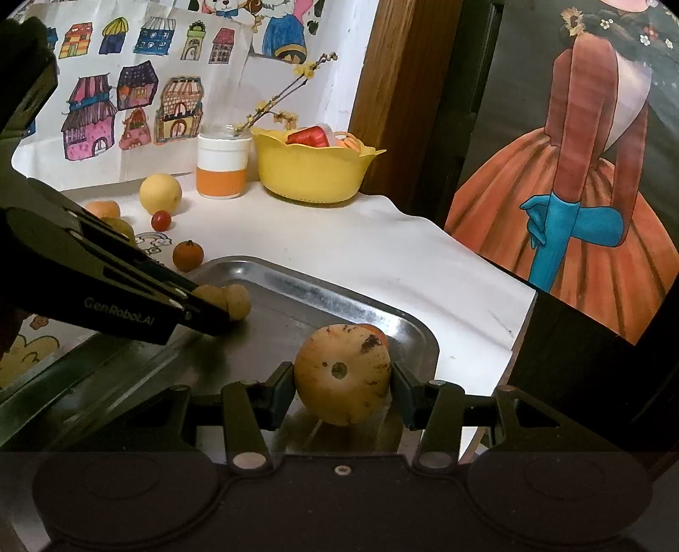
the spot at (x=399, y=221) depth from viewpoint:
0.505 m
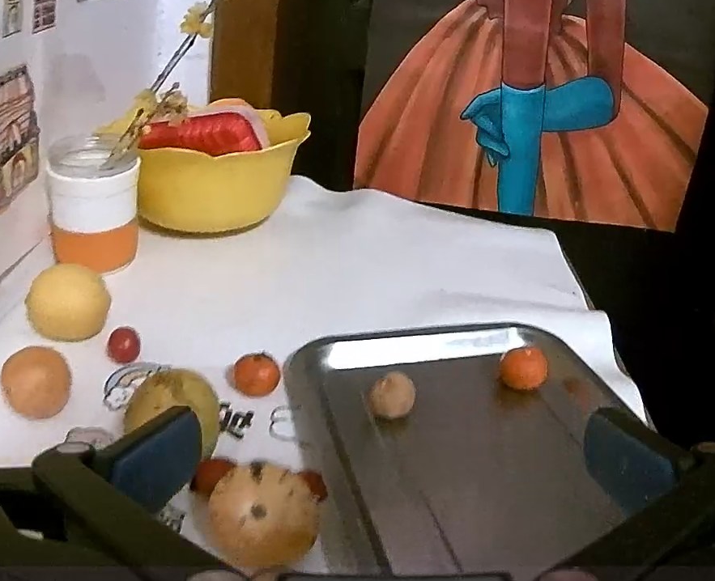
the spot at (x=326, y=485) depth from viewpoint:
0.312 m
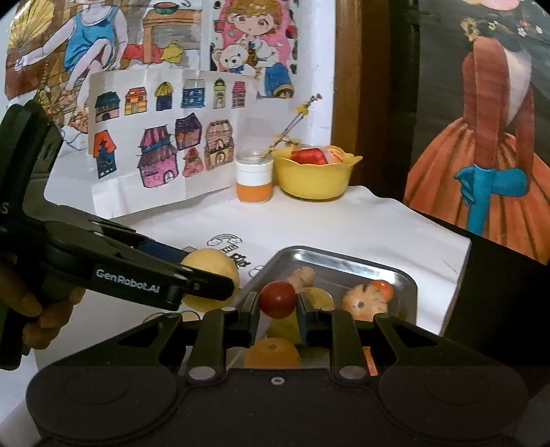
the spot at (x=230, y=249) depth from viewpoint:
0.407 m
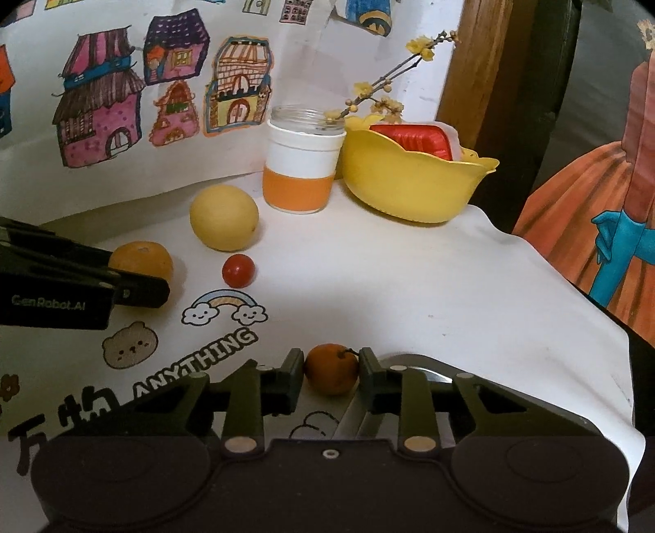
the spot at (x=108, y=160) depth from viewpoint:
0.188 m
